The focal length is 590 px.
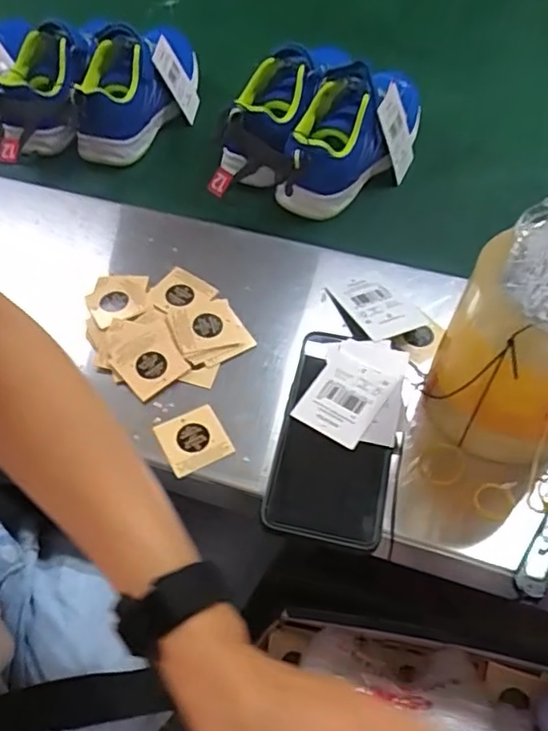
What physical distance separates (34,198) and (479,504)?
1.545 ft

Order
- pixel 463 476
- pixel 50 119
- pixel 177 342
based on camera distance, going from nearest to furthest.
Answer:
1. pixel 463 476
2. pixel 177 342
3. pixel 50 119

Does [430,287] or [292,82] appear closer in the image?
[430,287]

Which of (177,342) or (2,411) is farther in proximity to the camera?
(177,342)

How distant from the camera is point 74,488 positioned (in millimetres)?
277

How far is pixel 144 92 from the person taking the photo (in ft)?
2.025

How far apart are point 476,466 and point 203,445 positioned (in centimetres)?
18.4

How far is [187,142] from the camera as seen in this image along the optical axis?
2.074 ft

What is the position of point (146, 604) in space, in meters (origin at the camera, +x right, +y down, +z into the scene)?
(-0.060, 0.112, 0.268)

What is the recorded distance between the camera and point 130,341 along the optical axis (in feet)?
1.466

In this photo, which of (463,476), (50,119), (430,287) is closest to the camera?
(463,476)

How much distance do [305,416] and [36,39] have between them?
514mm

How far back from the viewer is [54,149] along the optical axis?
0.624m

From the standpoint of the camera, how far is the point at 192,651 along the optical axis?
25.9 cm

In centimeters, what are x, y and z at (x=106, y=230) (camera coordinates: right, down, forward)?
(-15.2, -12.1, 54.2)

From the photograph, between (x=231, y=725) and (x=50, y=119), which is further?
(x=50, y=119)

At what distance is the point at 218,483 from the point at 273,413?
2.50 inches

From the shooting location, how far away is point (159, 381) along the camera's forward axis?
43.3 centimetres

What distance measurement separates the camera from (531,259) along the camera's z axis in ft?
1.117

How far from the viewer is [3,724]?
32.4cm

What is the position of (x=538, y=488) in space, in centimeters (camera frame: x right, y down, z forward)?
(17.1, 8.1, 39.3)

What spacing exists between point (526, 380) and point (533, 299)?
4.6 centimetres

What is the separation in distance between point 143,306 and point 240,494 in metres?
0.173
